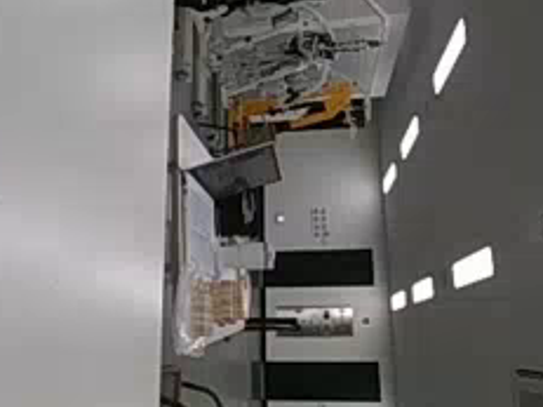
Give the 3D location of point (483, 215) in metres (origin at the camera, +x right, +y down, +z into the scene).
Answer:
(2.086, 0.122, 5.262)

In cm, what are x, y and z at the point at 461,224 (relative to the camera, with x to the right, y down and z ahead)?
(210.8, 24.2, 589.2)

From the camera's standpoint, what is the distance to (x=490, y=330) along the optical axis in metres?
5.057

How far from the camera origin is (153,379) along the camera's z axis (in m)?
0.612

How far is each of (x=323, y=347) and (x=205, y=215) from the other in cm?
885.8

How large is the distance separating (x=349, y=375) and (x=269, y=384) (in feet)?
5.080

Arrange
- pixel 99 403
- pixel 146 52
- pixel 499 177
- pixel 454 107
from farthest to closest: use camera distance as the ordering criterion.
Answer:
1. pixel 454 107
2. pixel 499 177
3. pixel 146 52
4. pixel 99 403

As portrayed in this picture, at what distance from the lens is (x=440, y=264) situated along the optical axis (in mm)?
6756

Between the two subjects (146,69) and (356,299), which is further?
(356,299)

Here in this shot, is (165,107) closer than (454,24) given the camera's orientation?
Yes

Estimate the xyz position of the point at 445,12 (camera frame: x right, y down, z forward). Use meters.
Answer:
(2.044, -2.258, 6.318)

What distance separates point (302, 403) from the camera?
9.841 metres

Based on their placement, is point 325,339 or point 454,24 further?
point 325,339

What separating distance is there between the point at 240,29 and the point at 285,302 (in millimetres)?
5868

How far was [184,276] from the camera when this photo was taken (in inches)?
47.26

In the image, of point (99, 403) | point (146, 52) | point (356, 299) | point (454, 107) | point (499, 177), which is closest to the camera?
point (99, 403)

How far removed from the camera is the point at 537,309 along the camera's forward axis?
159.45 inches

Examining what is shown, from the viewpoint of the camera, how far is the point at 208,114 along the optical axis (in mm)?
5064

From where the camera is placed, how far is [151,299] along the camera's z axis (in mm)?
624

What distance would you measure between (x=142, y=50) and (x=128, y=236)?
25.1cm

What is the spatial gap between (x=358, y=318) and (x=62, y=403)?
9.719 m

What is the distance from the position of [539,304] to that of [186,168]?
11.839 feet

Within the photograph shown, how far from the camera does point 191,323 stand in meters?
1.219
